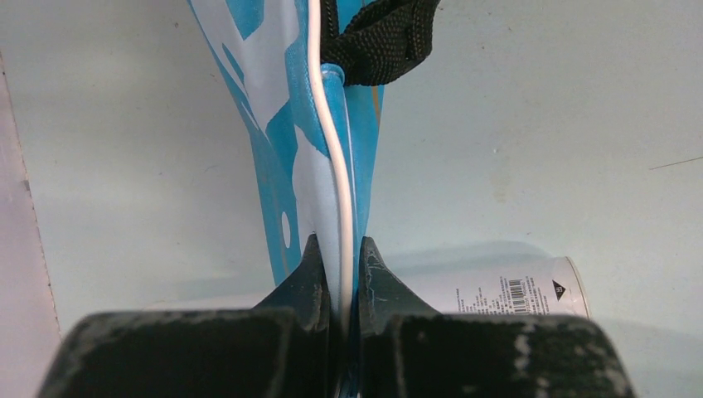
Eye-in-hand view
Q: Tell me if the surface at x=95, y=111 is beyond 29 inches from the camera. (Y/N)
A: N
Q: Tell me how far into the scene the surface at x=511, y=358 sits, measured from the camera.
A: 1.2 inches
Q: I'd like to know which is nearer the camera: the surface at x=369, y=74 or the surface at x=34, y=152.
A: the surface at x=369, y=74
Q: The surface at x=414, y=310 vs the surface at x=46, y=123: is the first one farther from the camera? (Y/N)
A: N
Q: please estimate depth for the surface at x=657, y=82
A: 8.8 inches
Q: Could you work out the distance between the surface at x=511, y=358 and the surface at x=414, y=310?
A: 1.8 inches
